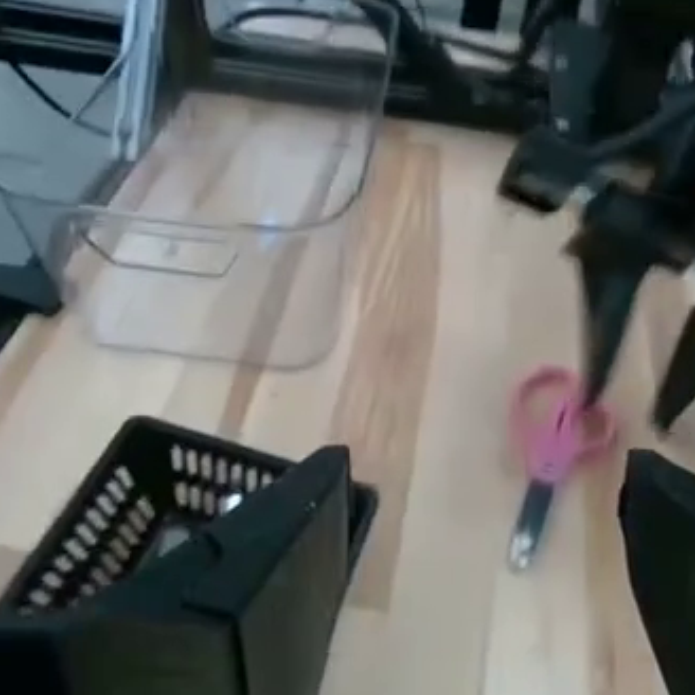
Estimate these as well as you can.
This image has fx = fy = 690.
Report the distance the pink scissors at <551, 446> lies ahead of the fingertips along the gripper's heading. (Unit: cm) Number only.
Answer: 22.6
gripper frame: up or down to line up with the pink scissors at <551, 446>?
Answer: down
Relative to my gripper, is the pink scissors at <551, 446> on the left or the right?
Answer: right
